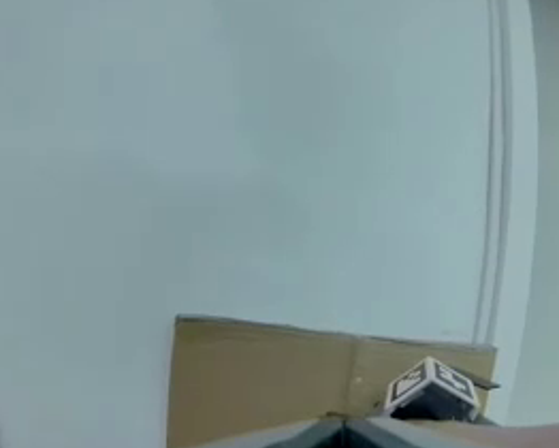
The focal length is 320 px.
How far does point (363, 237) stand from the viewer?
563 millimetres

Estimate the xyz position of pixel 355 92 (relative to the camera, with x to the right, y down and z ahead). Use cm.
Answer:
(14.1, -25.9, 60.1)

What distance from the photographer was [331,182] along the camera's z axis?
571mm

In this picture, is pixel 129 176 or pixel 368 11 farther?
pixel 368 11

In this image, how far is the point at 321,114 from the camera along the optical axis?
58.6 cm

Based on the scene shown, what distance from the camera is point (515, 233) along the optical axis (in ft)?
1.881

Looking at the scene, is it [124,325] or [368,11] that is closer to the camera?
[124,325]

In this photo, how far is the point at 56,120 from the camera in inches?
20.99

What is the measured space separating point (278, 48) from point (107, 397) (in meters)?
0.696

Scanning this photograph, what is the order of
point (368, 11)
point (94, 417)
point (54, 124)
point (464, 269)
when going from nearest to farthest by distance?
point (94, 417), point (54, 124), point (464, 269), point (368, 11)

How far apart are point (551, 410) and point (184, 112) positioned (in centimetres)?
136.8

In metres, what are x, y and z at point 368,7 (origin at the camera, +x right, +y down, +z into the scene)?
(0.177, -0.485, 0.634)

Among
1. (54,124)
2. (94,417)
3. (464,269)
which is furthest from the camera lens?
(464,269)

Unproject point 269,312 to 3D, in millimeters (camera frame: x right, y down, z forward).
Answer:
(-18, 147, 525)

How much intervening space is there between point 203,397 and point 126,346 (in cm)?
15.1

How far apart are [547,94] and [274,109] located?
1.003 m

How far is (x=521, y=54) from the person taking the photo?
2.122 ft

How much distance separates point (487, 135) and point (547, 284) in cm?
55.2

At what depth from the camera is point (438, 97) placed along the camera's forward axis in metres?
0.625

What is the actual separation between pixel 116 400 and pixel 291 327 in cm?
32.6

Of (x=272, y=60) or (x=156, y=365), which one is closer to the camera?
(x=156, y=365)

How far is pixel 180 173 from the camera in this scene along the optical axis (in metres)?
0.544

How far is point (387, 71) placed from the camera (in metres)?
0.617
